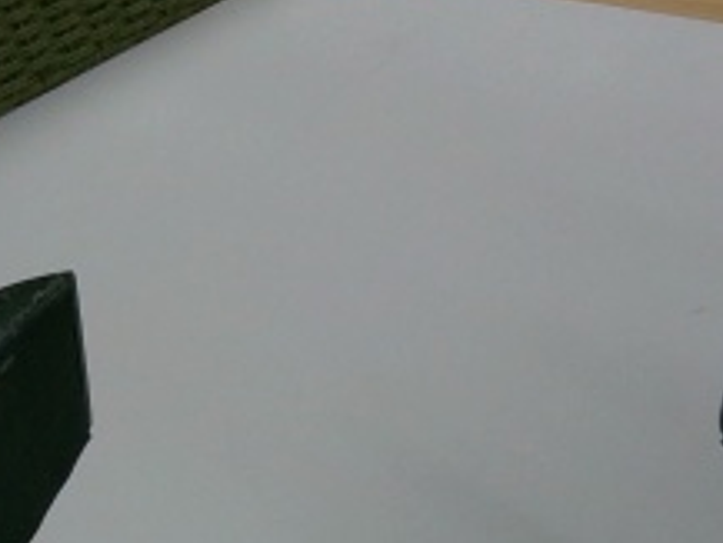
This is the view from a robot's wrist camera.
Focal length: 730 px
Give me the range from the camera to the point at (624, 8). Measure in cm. About 47.3 centimeters from the camera.
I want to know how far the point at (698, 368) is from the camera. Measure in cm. 24.0 centimeters from the camera.
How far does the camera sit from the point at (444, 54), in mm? 432 millimeters from the camera.
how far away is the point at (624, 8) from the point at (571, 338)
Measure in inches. They're about 12.1 inches apart.
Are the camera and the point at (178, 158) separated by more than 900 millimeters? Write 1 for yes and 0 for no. 0
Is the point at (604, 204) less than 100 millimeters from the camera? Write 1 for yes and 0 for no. 0
